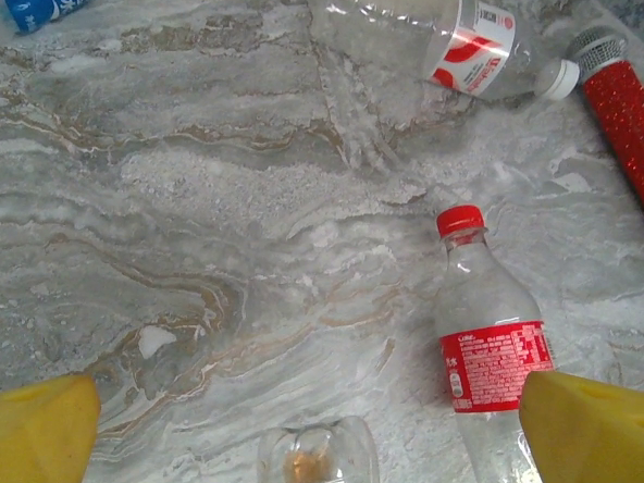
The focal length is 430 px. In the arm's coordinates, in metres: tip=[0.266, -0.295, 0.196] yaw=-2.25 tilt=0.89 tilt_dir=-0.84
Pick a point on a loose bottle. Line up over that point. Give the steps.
Loose bottle: pixel (487, 358)
Going straight down, the gripper lands at: (249, 419)
Gap right in the picture: about 0.129 m
Gap up in the picture: about 0.031 m
Picture right, in the arm's axes = (cos(yaw), sin(yaw)) = (cos(-2.25), sin(-2.25)) = (-0.628, -0.778)
Picture up, in the arm's axes = (-sin(yaw), cos(yaw)) = (0.778, -0.628)
Move = gap right * picture right + gap up * picture up = 0.129 * (-0.628, -0.778) + 0.031 * (0.778, -0.628) = (-0.057, -0.120) m
Target = tip + move = (0.266, -0.295) + (-0.057, -0.120) = (0.209, -0.415) m
Distance to move = sqrt((-0.057)^2 + (-0.120)^2) = 0.133 m
Lined up before the move (within 0.02 m)? 0.133 >= 0.02, so no
